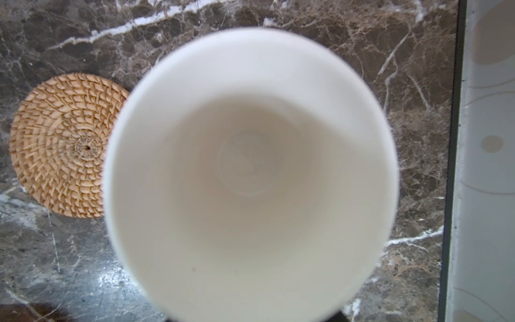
lateral gap from the fingertips to the tan rattan coaster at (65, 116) (cm): left by 15.0
distance camera to the tan rattan coaster (cm): 14.0
wrist frame vert delta from the gripper's centerline to the tan rattan coaster (cm): up by 5.3
